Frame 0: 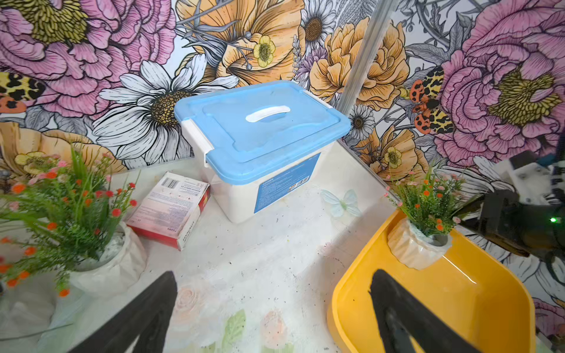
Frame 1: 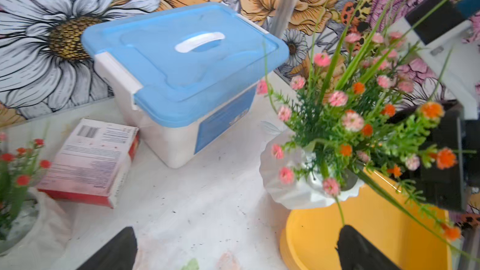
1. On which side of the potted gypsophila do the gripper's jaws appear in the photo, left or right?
right
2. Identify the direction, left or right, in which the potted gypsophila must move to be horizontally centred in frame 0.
left
